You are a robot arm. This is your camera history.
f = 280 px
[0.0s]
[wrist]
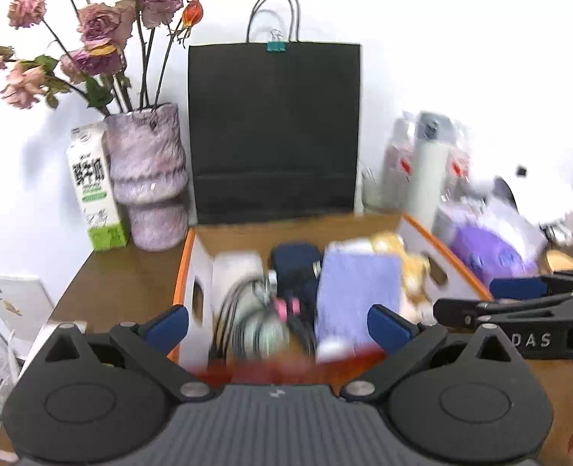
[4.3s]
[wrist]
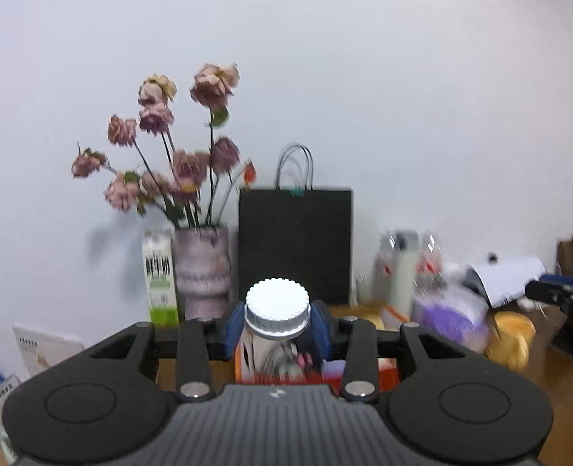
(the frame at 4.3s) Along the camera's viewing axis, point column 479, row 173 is 29 in out.
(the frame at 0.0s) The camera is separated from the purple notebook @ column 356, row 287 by 12 in.
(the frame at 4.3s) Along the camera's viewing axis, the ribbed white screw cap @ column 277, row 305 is 6 in out.
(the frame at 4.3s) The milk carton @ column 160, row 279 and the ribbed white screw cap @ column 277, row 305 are 22 in apart.
